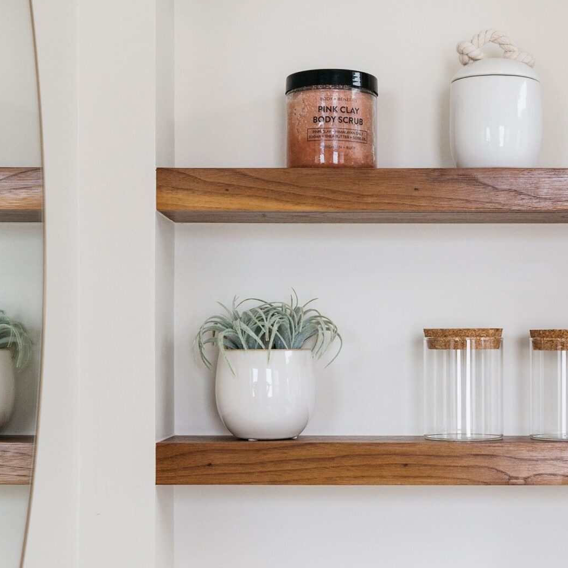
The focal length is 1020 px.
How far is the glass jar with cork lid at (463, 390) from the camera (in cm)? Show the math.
Opposite edges: (462, 328), (462, 439)
True size: about 12.7 cm
Size in pixels = 439 - 328 = 111 px
Distance = focal length * true size / size in pixels = 1020 * 12.7 / 111 = 116.7 cm
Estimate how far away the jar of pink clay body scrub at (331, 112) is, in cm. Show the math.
Opposite edges: (331, 69), (331, 165)
True size: about 10.4 cm
Size in pixels = 165 - 69 = 96 px
Distance = focal length * true size / size in pixels = 1020 * 10.4 / 96 = 110.5 cm
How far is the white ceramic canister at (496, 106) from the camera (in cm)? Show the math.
Opposite edges: (495, 58), (495, 166)
True size: about 11.6 cm
Size in pixels = 166 - 58 = 108 px
Distance = focal length * true size / size in pixels = 1020 * 11.6 / 108 = 109.6 cm
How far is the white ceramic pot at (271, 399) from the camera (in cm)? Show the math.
Opposite edges: (215, 394), (315, 394)
True size: about 10.7 cm
Size in pixels = 315 - 215 = 100 px
Distance = focal length * true size / size in pixels = 1020 * 10.7 / 100 = 109.1 cm
